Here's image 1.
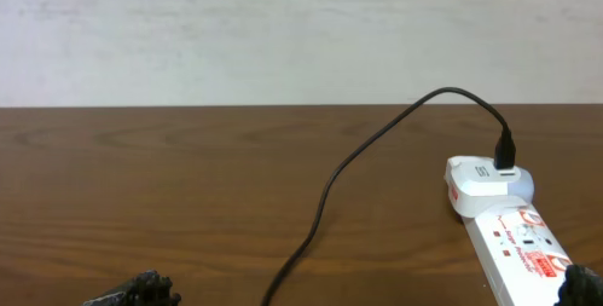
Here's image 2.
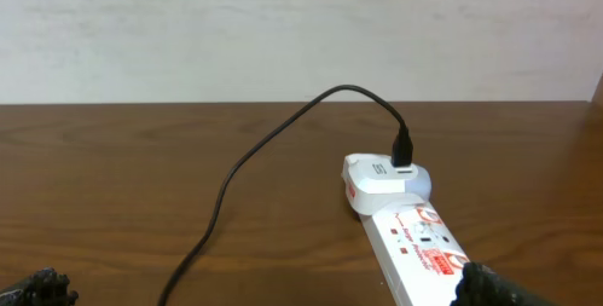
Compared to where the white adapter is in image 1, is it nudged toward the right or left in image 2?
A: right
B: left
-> B
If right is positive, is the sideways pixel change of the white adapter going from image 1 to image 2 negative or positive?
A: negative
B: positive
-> A
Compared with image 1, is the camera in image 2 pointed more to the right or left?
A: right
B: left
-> A
